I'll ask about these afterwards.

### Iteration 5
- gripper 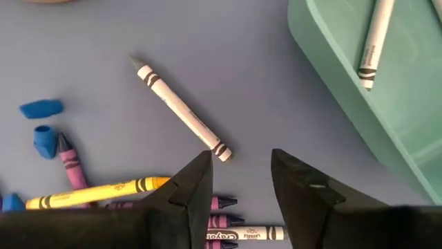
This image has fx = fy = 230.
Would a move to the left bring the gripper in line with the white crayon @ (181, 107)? Yes.
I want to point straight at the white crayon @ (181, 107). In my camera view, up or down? Up.

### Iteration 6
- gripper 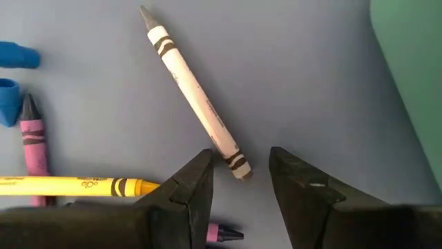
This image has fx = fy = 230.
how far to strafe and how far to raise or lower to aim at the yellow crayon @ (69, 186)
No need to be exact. 83 mm to the left, 10 mm down.

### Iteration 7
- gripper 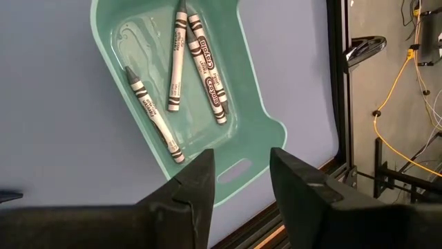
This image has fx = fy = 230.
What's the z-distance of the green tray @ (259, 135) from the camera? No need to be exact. 212 mm.

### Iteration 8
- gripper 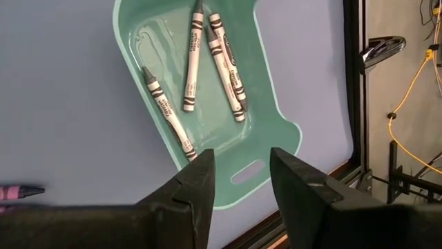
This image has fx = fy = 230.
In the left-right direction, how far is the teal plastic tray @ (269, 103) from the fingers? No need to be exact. 33 mm to the right.
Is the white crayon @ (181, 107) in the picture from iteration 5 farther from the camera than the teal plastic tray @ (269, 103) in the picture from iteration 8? No.

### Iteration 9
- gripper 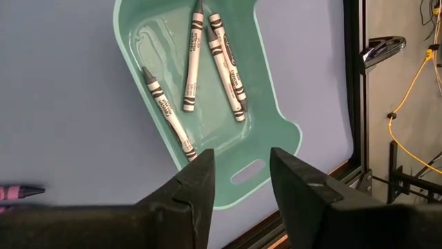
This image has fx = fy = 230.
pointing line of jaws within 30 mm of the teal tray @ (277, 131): No.

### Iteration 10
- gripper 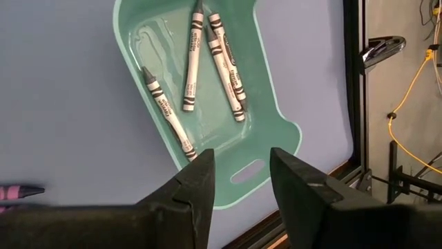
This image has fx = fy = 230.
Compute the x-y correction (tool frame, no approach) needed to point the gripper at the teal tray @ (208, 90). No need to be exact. 22 mm to the left, 12 mm up.
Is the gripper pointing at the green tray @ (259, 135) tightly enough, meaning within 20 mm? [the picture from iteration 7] No.
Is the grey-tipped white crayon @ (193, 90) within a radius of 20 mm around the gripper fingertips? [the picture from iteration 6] No.
